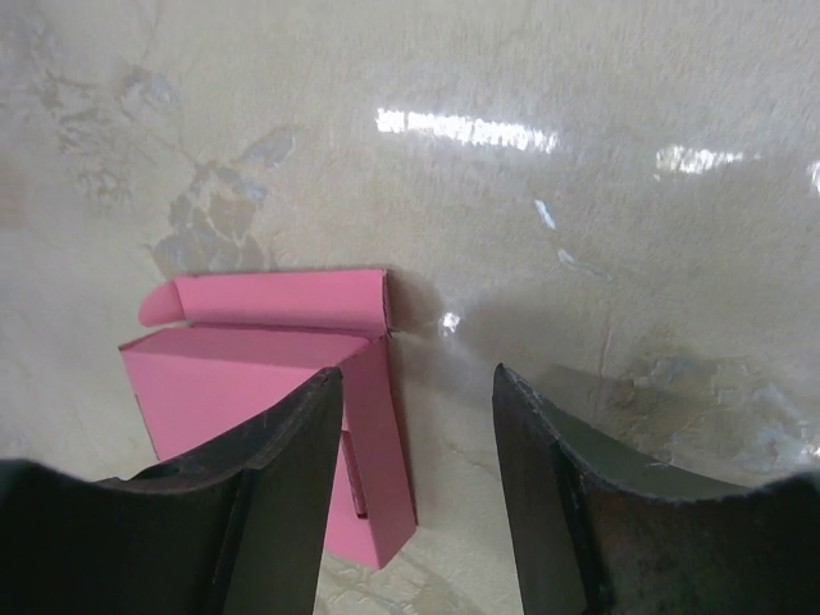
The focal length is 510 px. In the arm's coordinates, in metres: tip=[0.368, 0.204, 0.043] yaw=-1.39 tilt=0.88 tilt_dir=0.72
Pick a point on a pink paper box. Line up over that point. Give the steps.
Pink paper box: pixel (263, 332)
Going straight down, the gripper lands at: (462, 355)
Offset right in the picture ≈ -0.085 m
Offset up in the picture ≈ 0.002 m
Picture right, in the arm's axes = (cos(yaw), sin(yaw)) = (cos(-1.39), sin(-1.39)) = (0.180, -0.984)
Picture up, in the arm's axes = (-sin(yaw), cos(yaw)) = (0.984, 0.180)
Move = offset right * picture right + offset up * picture up = -0.085 * (0.180, -0.984) + 0.002 * (0.984, 0.180) = (-0.013, 0.084) m
Goal = tip + move = (0.368, 0.204) + (-0.013, 0.084) = (0.355, 0.288) m
Length of the move = sqrt((-0.013)^2 + 0.084^2) = 0.085 m
Lined up already (within 0.02 m)? 0.085 >= 0.02, so no
